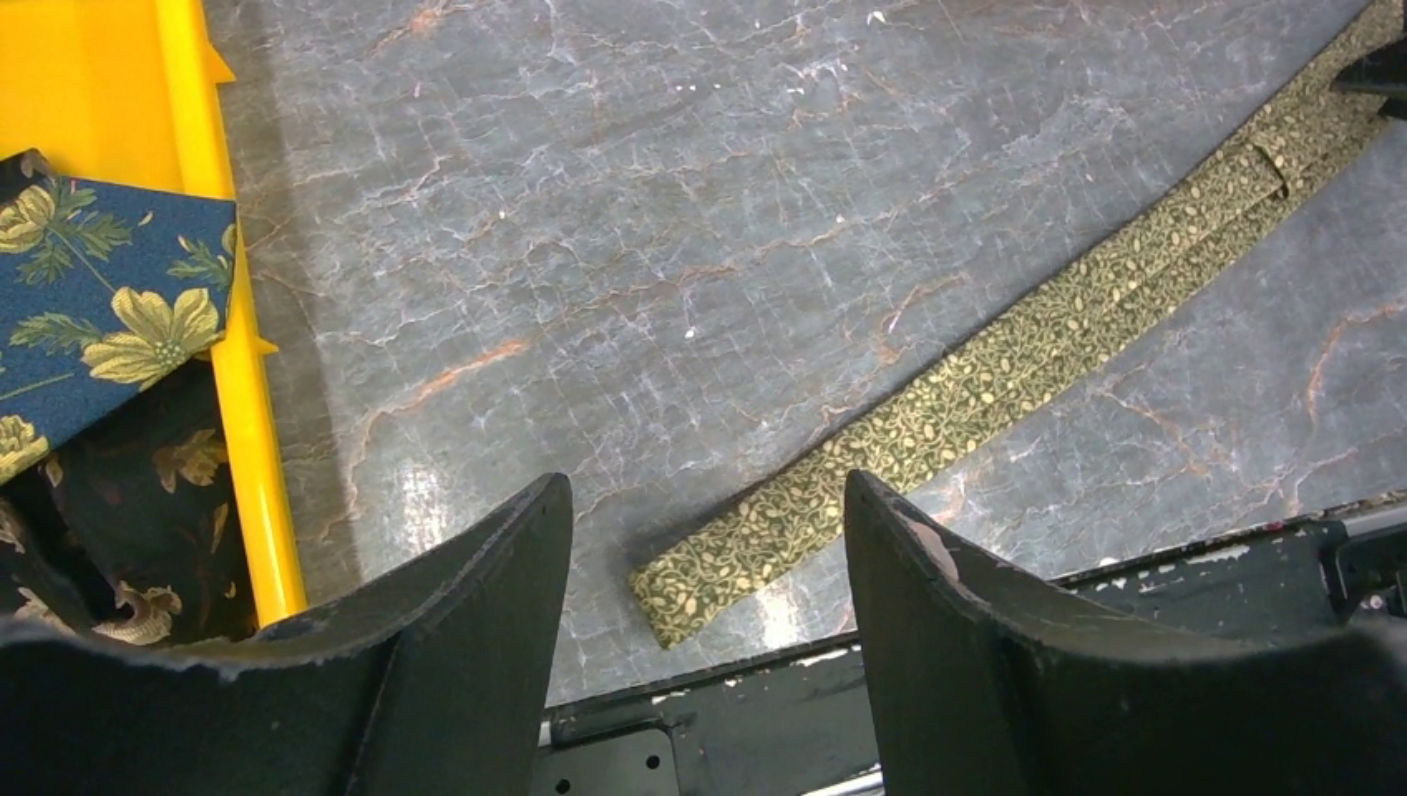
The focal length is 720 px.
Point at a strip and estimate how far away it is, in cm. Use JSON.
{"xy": [1115, 291], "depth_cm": 41.2}
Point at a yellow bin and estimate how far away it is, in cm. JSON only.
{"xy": [115, 67], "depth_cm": 30.8}
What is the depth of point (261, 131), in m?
0.323
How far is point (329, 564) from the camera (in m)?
0.307
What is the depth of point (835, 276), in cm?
38.1
